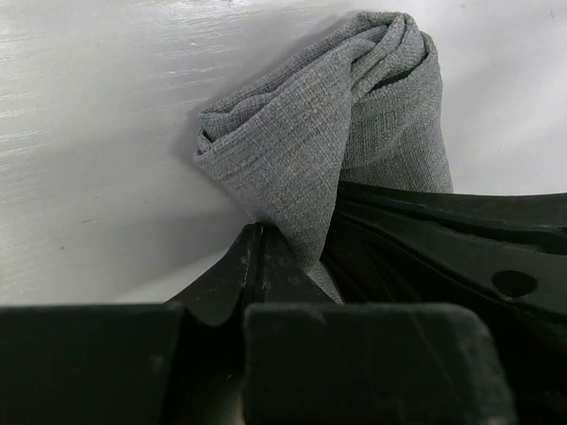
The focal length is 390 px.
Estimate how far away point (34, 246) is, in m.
0.119
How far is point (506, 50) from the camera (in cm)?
18.1
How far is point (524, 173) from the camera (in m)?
0.229
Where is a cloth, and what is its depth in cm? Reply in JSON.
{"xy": [347, 110], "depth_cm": 12.3}
